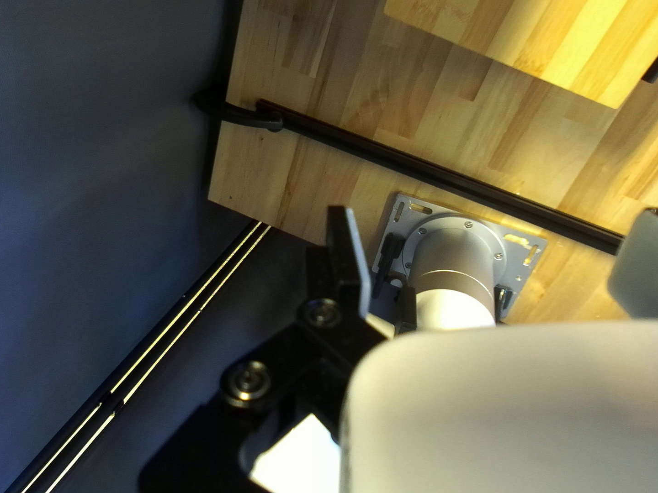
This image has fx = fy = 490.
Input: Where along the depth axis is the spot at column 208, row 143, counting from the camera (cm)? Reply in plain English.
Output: Relative to the camera, the spot at column 208, row 143 sits at a depth of 68.1 cm.
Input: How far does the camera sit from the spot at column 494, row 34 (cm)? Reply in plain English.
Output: The distance between the lens and the spot at column 494, row 34 is 37.2 cm.
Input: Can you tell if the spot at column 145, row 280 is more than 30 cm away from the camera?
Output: Yes
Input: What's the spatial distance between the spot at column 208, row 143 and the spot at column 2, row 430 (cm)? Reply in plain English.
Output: The direct distance between the spot at column 208, row 143 and the spot at column 2, row 430 works out to 43.1 cm.
